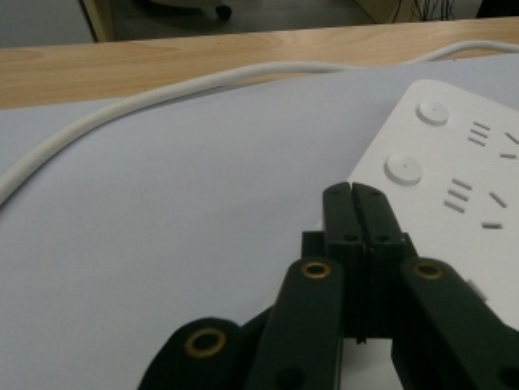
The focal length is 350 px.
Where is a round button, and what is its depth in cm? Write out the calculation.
Pixel: (401, 166)
Edge pixels: (386, 161), (420, 178)
Size in the image = √((420 - 386)² + (178 - 161)²) = 38 px
Real size ≈ 1.4 cm
Depth = focal length · real size / size in the image = 350 · 1.4 / 38 = 12.9 cm
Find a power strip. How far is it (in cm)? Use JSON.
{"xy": [451, 160], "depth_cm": 14.3}
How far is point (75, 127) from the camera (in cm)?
16.4
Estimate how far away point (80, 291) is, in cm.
12.2
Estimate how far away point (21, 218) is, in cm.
13.7
